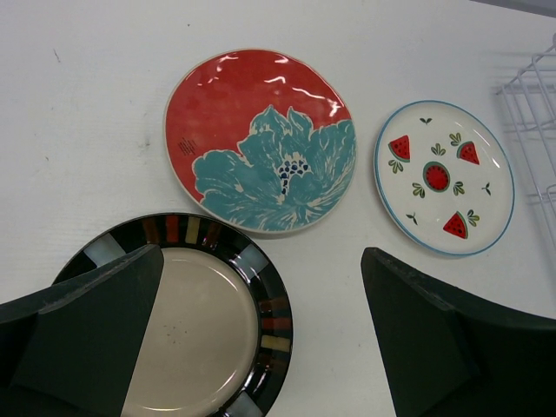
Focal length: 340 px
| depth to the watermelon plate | 0.436 meters. |
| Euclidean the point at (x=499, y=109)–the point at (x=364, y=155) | 0.248 meters. |
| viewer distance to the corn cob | Not in view. |
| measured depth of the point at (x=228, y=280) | 0.343 meters. |
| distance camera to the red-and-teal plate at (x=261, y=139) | 0.382 meters. |
